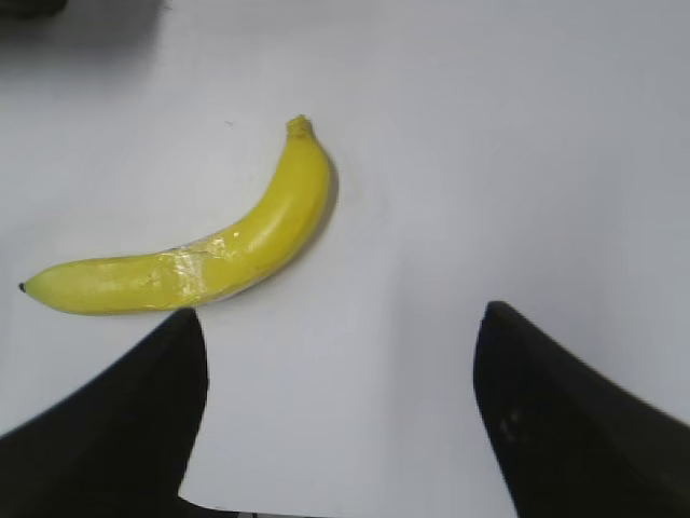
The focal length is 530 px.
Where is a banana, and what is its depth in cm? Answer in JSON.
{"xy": [204, 242], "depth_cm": 28.3}
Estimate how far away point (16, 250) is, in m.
0.313
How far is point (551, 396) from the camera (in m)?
0.086
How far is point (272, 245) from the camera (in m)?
0.276
